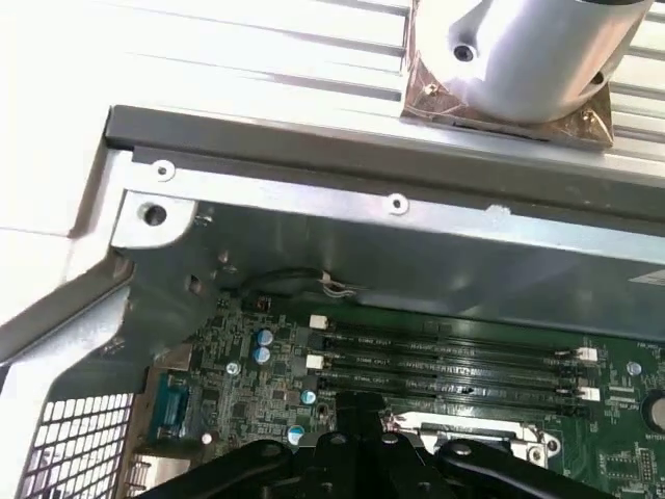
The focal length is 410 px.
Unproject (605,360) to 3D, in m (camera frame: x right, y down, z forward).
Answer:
(0.161, 0.062, 0.238)

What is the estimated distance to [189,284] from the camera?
0.457 feet

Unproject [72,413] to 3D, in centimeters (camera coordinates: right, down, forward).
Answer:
(-8.2, 5.0, 12.9)

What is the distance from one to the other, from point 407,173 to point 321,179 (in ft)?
0.061

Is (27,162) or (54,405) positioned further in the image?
(54,405)

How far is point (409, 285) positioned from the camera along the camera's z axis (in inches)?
7.41

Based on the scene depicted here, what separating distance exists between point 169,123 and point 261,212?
0.090ft

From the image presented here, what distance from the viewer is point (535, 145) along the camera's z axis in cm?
30.2

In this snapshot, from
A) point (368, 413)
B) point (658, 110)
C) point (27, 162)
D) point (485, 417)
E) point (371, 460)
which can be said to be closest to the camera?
point (27, 162)

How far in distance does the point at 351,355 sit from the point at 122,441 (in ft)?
0.376

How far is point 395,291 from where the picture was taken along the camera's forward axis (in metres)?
0.204

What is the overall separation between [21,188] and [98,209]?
0.015 meters

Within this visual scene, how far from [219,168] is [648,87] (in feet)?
1.278

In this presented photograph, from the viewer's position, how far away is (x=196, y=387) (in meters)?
0.214

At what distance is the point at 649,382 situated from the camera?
237 mm

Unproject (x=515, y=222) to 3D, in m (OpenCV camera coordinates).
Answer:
(0.041, -0.007, 0.090)

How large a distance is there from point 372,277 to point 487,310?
0.071 meters

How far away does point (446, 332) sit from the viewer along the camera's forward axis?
0.764 ft

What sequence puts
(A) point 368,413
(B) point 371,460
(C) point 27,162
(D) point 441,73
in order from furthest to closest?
1. (D) point 441,73
2. (A) point 368,413
3. (B) point 371,460
4. (C) point 27,162

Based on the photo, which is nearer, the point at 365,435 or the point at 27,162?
the point at 27,162

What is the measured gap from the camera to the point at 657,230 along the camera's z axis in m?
0.093

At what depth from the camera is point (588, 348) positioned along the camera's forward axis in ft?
0.722

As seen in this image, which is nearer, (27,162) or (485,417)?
(27,162)
